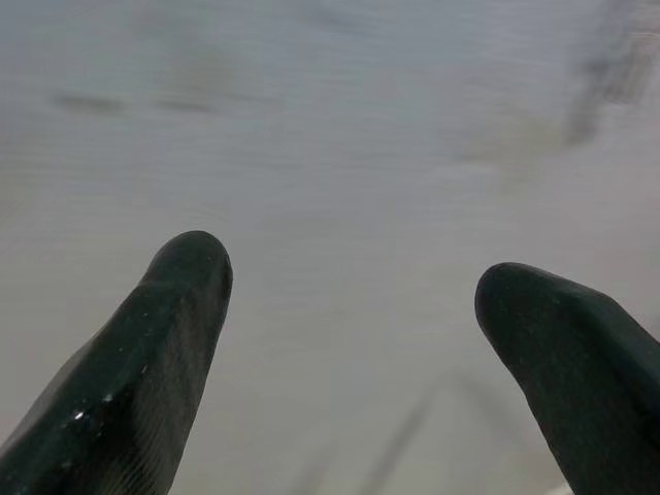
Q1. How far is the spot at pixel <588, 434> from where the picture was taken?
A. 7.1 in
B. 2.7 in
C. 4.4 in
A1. B

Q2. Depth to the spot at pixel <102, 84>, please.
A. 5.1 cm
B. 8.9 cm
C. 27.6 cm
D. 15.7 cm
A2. D

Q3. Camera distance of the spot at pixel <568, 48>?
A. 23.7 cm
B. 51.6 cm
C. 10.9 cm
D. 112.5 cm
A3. A

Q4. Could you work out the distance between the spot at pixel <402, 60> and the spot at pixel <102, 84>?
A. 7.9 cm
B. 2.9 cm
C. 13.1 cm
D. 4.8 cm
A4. C

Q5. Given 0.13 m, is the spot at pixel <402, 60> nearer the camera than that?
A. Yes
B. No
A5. B

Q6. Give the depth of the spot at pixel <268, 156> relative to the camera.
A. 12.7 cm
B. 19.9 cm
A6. B

